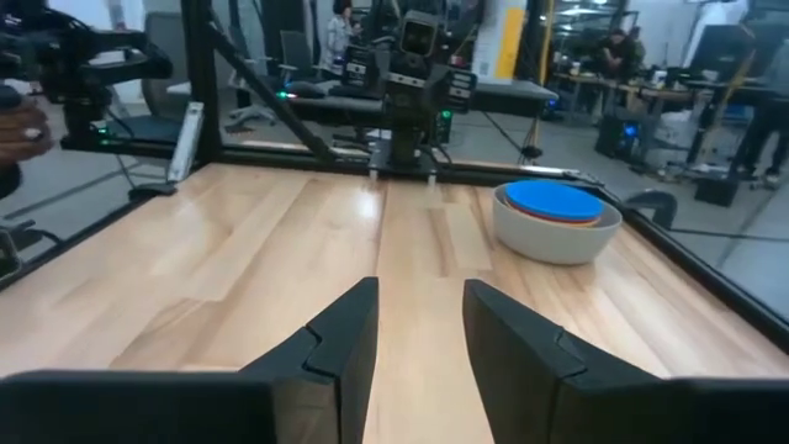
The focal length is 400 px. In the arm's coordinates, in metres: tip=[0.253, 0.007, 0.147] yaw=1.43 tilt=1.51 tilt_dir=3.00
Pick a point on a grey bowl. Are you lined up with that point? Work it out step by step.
Grey bowl: at (557, 237)
Spot straight below the gripper: below the picture
Error right in the picture ≈ 0.194 m
Error up in the picture ≈ 0.329 m
Picture right, in the arm's axes = (cos(yaw), sin(yaw)) = (cos(1.43), sin(1.43)) = (0.140, 0.990)
Picture up, in the arm's axes = (-sin(yaw), cos(yaw)) = (-0.990, 0.140)
Move = error right * picture right + error up * picture up = 0.194 * (0.140, 0.990) + 0.329 * (-0.990, 0.140) = (-0.299, 0.238) m
New position = tip + move = (0.253, 0.007) + (-0.299, 0.238) = (-0.046, 0.245) m
Length of the move = sqrt((-0.299)^2 + 0.238^2) = 0.382 m
Lined up (within 0.02 m)? 0.382 >= 0.02, so no
